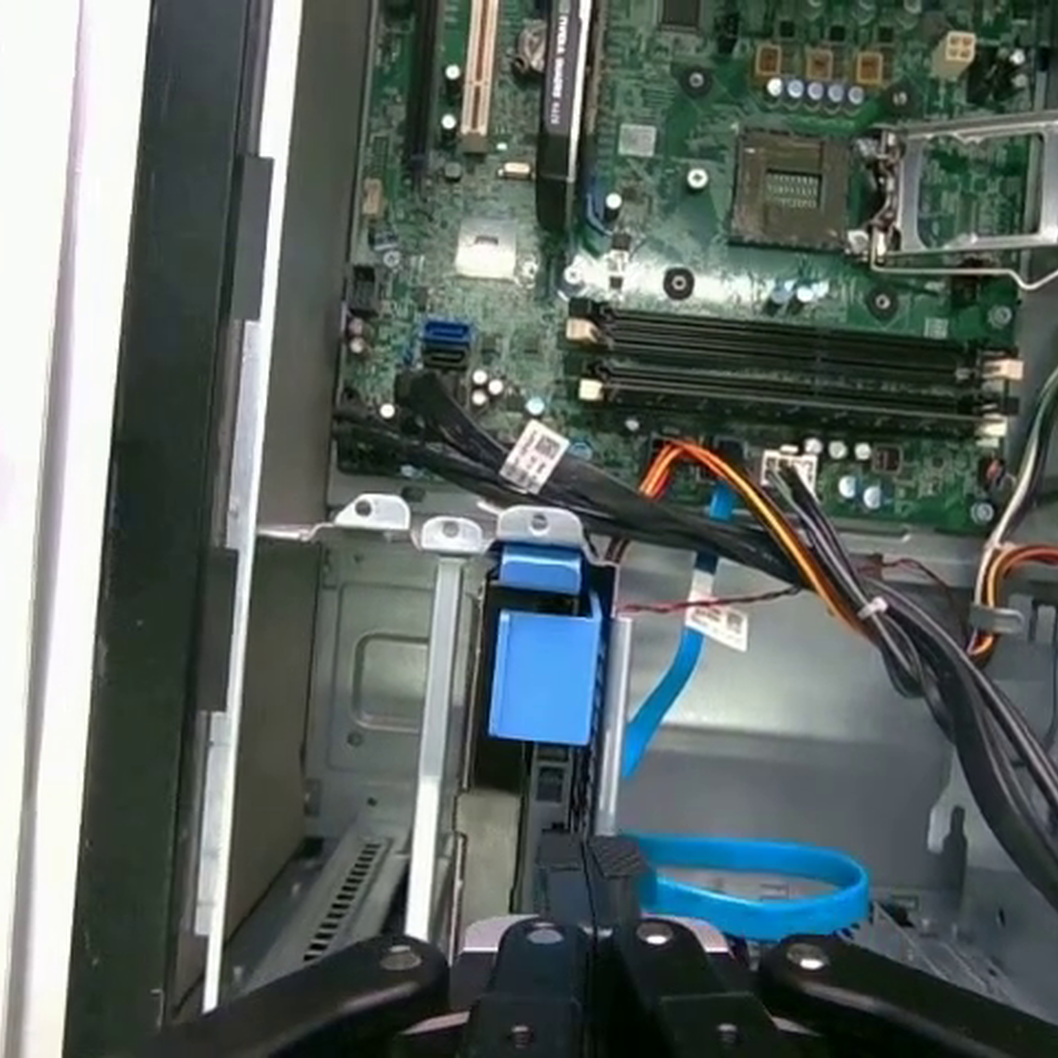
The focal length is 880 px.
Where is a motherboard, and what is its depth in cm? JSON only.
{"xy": [717, 221], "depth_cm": 32.0}
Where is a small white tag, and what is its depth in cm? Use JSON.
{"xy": [541, 450], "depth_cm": 24.8}
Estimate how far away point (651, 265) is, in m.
0.320
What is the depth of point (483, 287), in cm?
31.9
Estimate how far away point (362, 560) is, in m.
0.334
